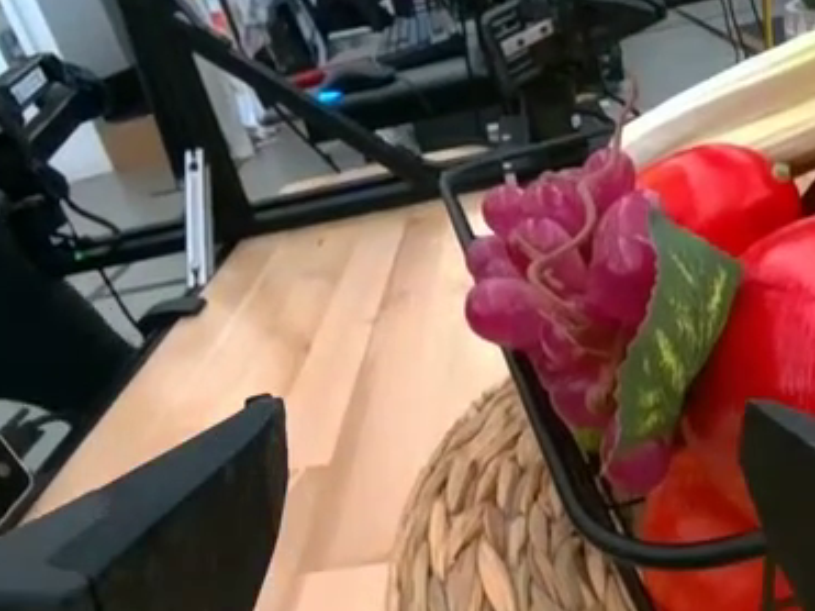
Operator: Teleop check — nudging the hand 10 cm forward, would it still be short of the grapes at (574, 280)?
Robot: No
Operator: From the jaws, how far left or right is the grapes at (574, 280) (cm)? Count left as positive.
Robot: -1.8
